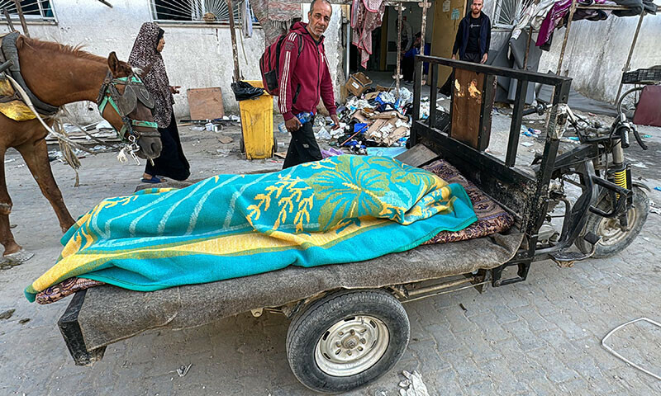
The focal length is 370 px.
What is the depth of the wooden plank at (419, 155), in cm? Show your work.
Edge pixels: (395, 158), (438, 155)
True size ≈ 38.7 cm
Apparent size = √((438 - 395)² + (158 - 155)²) = 43 px
Depth = focal length × true size / apparent size = 370 × 38.7 / 43 = 333.0 cm
